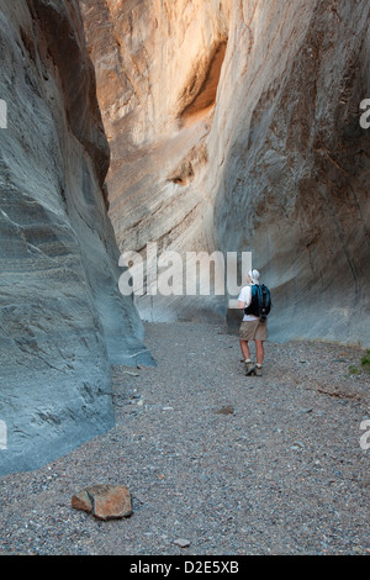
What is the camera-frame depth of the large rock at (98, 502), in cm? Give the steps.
Edge pixels: (71, 506), (131, 498)
True span across the line of sight ≈ 38.9 cm
Span in pixels = √((131 − 71)² + (506 − 498)²) = 61 px
Focal length ≈ 410 px
Distance = focal length × true span / span in pixels = 410 × 38.9 / 61 = 261.5 cm
